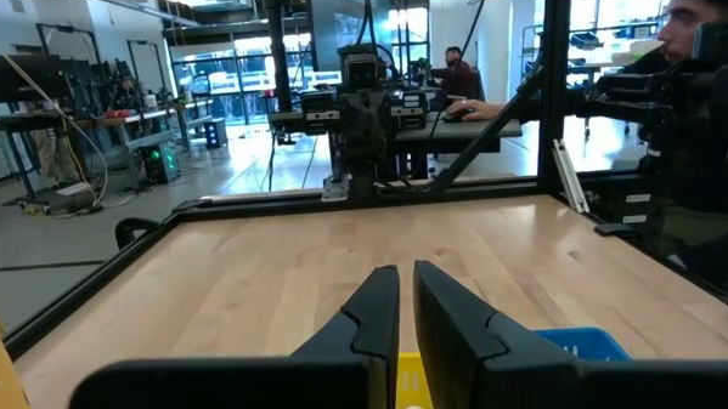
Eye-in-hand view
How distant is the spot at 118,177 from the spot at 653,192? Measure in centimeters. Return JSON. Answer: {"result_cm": 533.0}
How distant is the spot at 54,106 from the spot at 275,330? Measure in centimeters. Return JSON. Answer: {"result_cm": 472.3}
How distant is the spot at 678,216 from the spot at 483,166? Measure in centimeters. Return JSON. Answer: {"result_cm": 41.7}
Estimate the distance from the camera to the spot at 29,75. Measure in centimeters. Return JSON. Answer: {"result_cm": 381.3}
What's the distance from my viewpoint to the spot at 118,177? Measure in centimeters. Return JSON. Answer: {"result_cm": 473.9}
